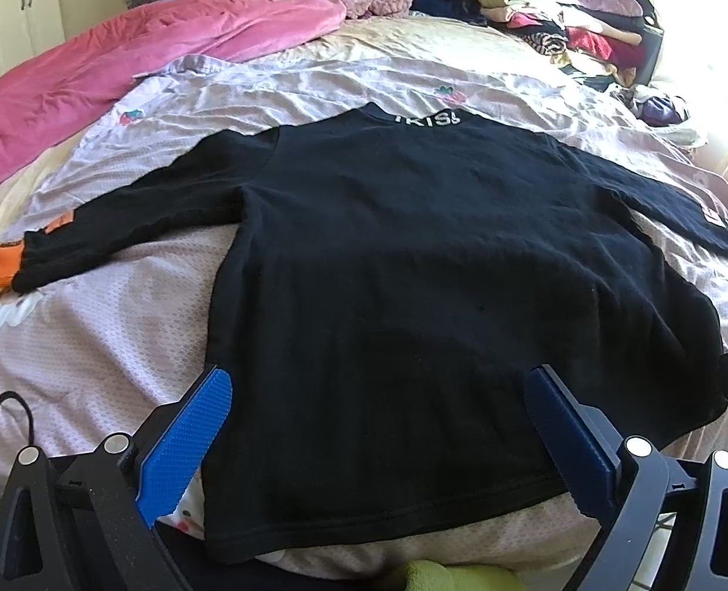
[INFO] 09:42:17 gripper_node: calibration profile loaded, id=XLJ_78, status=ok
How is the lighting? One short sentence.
Bright daylight comes in from the upper right, washing out that corner.
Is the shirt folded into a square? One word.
No
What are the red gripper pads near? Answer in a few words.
The pads are blue, near the shirt's hem.
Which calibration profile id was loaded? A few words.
XLJ_78
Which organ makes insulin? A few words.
The pancreas
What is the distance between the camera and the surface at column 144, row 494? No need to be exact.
It's about 2 in away.
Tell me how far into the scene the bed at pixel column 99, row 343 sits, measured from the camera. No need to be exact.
The camera is 8 in from the bed at pixel column 99, row 343.
